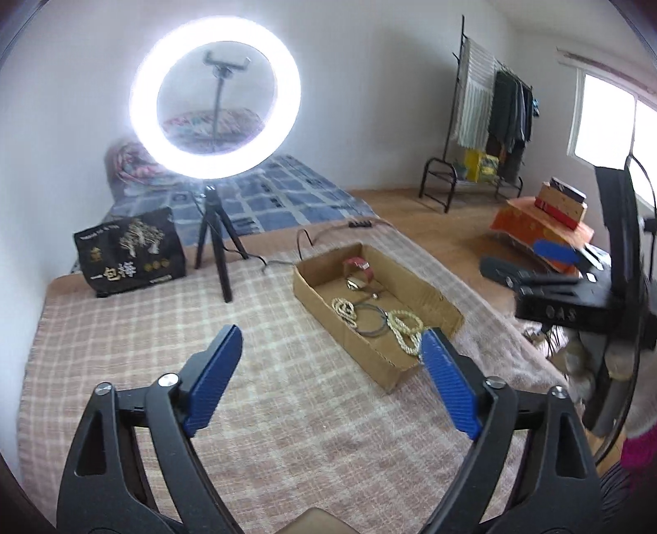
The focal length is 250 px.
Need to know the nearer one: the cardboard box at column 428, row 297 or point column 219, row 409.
point column 219, row 409
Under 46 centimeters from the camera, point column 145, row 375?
yes
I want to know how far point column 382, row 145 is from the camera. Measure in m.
approximately 1.826 meters
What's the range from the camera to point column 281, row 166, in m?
approximately 1.283 meters
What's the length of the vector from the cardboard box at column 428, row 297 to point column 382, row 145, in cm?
approximately 175.4 centimeters
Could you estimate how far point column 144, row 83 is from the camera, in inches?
approximately 8.2 inches
